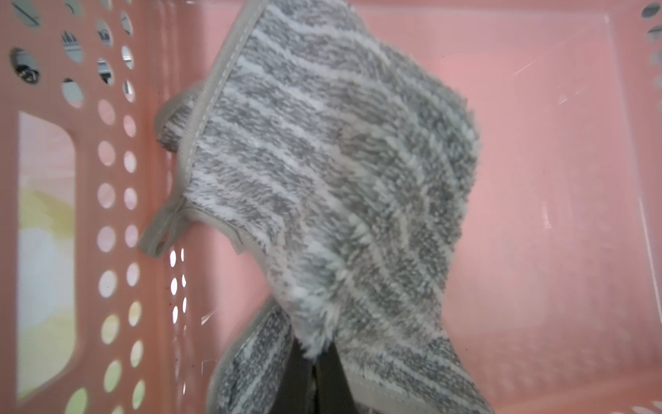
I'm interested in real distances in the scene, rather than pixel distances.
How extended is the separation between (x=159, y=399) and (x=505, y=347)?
0.193 meters

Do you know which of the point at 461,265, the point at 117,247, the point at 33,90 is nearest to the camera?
the point at 33,90

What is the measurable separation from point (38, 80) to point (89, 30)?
0.030m

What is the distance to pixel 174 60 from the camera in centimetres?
12.8

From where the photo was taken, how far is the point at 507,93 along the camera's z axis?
0.591 ft

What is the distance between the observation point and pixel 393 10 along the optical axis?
16.3 cm

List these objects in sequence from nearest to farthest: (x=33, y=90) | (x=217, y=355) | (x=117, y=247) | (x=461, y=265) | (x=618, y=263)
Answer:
(x=33, y=90), (x=117, y=247), (x=217, y=355), (x=461, y=265), (x=618, y=263)

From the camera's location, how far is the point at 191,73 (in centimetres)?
13.0

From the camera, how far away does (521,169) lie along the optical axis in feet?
0.588

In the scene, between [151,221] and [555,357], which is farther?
[555,357]

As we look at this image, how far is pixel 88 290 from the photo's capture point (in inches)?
3.30

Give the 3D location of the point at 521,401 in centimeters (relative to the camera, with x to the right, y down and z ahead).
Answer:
(11.4, 11.0, 17.0)

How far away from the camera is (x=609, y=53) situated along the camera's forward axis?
0.203 meters

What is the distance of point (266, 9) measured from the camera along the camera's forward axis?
0.306ft

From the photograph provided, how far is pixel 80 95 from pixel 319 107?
0.272 ft

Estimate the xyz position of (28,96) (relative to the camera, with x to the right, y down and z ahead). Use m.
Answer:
(-0.084, -0.029, 0.065)

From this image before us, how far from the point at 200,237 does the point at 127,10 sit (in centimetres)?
10.1

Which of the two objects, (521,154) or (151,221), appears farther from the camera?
(521,154)

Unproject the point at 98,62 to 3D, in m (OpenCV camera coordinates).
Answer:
(-0.086, -0.050, 0.087)

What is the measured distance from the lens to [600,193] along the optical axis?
0.192 m

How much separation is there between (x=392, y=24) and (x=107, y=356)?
213 mm

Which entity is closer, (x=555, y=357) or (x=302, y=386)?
(x=302, y=386)

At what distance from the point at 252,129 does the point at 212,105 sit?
1.8 centimetres
